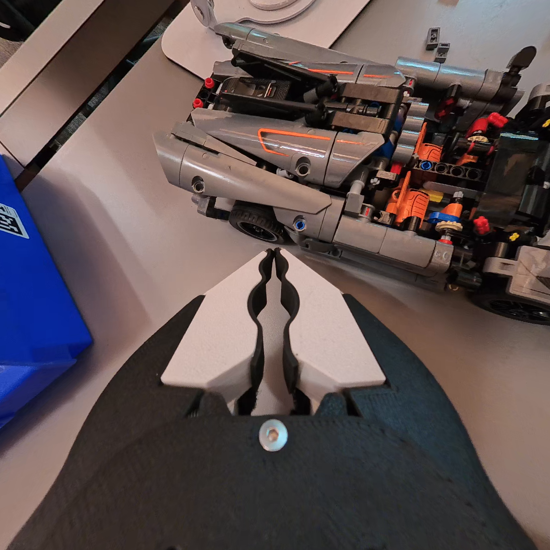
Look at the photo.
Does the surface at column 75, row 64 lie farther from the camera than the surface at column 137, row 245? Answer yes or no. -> Yes
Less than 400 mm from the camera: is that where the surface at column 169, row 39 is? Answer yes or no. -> Yes
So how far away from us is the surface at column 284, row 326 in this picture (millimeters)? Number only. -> 169
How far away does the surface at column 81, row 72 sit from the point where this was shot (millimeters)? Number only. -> 263
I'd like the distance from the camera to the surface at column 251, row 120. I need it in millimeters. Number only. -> 125
